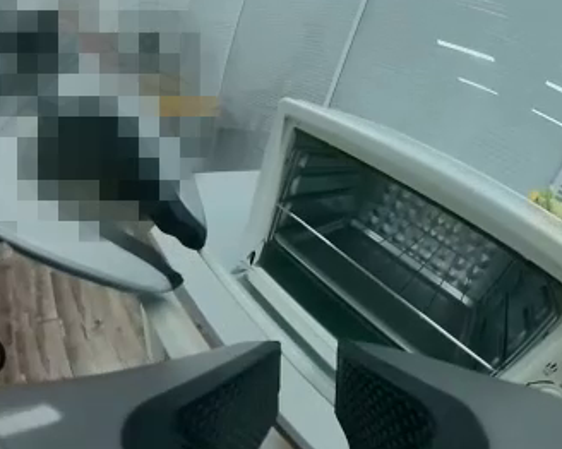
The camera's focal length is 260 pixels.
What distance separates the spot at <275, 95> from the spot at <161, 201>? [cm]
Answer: 161.7 cm
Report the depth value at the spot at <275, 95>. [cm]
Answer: 152.7 cm
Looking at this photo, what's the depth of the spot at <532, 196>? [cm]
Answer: 59.7 cm
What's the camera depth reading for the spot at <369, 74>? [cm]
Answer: 106.7 cm
